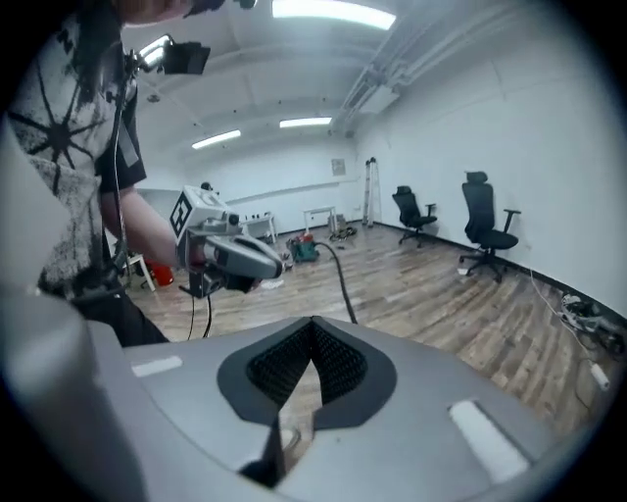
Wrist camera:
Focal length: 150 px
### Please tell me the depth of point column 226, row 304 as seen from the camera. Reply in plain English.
Roughly 157 cm.

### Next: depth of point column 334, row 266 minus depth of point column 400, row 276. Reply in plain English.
57 cm farther.

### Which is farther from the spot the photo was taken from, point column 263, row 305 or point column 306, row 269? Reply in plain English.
That would be point column 306, row 269.

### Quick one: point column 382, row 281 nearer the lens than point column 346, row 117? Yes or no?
yes

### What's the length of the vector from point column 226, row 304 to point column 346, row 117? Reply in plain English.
About 489 cm.

